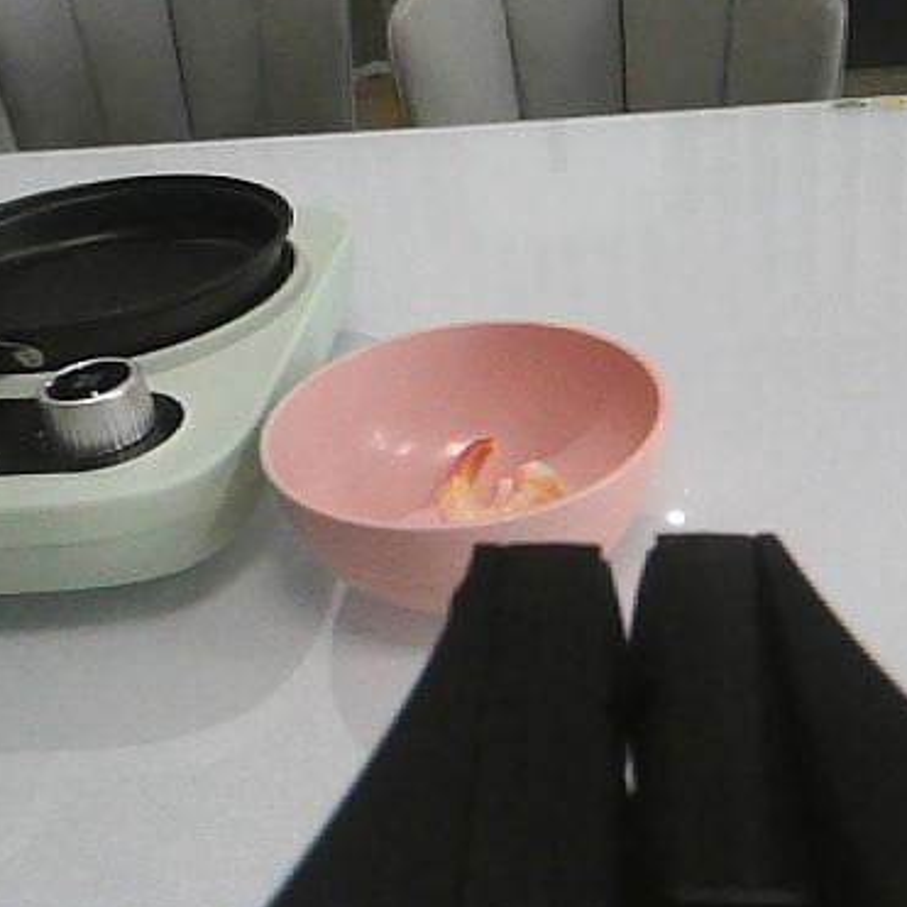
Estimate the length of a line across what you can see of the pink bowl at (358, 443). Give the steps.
Actual span: about 12.7 cm
Opposite edges: (291, 517), (659, 385)
Apparent span = sqrt((659 - 291)^2 + (517 - 385)^2) = 391 px
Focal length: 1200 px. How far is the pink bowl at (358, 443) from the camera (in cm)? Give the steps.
Depth = focal length * actual span / apparent span = 1200 * 12.7 / 391 = 39.0 cm
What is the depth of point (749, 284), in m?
0.613
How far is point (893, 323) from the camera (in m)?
0.563
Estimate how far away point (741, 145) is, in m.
0.813
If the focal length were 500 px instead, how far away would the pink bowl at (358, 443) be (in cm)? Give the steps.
Depth = focal length * actual span / apparent span = 500 * 12.7 / 391 = 16.2 cm
